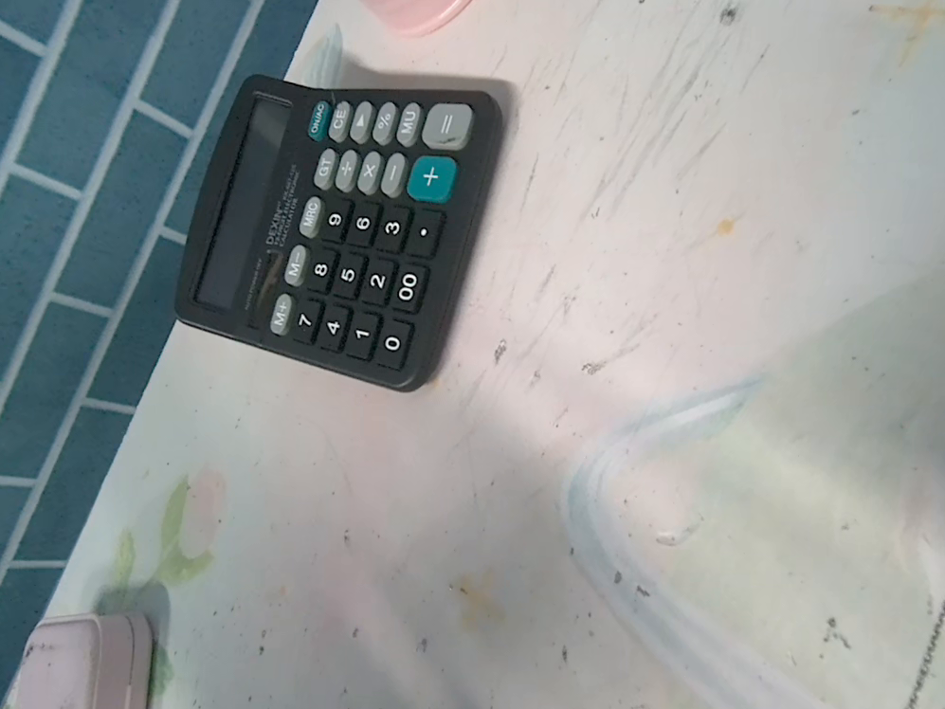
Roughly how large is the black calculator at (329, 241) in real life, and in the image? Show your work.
Physical size ≈ 11.7 cm
Opposite edges: (295, 359), (374, 89)
Size in pixels = √((374 − 295)² + (359 − 89)²) = 281 px
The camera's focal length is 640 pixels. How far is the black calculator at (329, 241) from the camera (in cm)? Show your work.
Distance from the camera = focal length × physical size ÷ size in pixels = 640 × 11.7 ÷ 281 = 26.6 cm
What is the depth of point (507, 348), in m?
0.243
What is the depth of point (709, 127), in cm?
21.4
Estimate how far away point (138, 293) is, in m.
0.436
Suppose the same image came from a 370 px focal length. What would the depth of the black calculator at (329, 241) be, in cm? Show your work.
Distance from the camera = focal length × physical size ÷ size in pixels = 370 × 11.7 ÷ 281 = 15.4 cm
